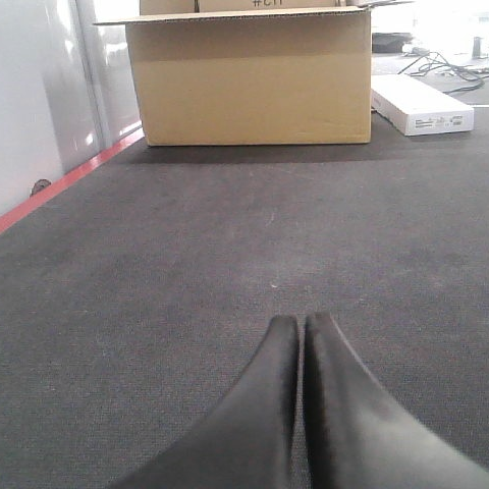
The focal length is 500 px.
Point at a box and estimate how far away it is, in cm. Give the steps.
Location: (263, 76)
Endpoints: (134, 81), (368, 74)
Size in the image = √((368 - 134)² + (81 - 74)²) = 234 px
Actual size ≈ 44.5 cm
Distance = focal length × actual size / size in the image = 500 × 44.5 / 234 = 95.1 cm
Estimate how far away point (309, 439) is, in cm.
9.6
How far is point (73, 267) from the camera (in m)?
0.555
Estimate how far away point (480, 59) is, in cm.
229.5
